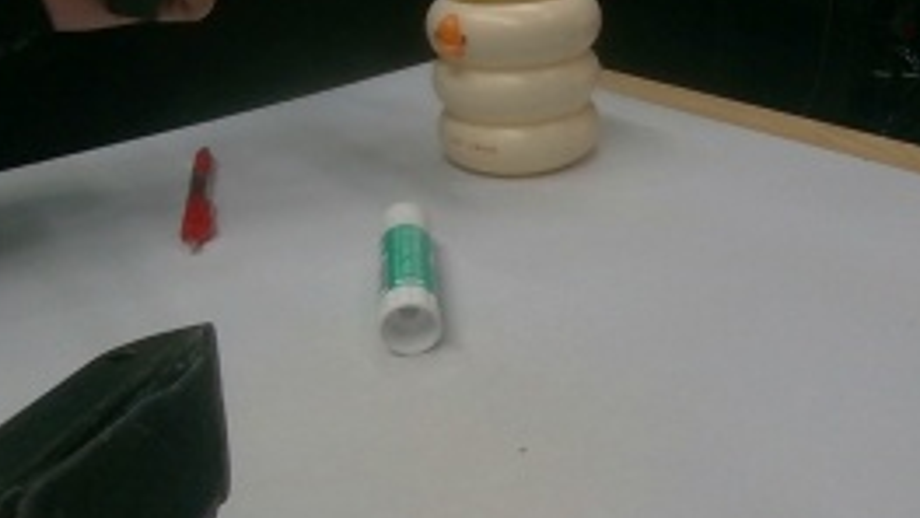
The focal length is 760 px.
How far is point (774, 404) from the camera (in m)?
0.275
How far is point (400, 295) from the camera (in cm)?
30.6
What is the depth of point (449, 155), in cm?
47.5
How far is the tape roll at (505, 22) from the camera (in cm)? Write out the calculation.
Real size ≈ 9.7 cm
Edge pixels: (428, 24), (599, 24)
Size in the image = 599 - 428 = 171 px
Distance from the camera = focal length × real size / size in the image = 760 × 9.7 / 171 = 43.1 cm
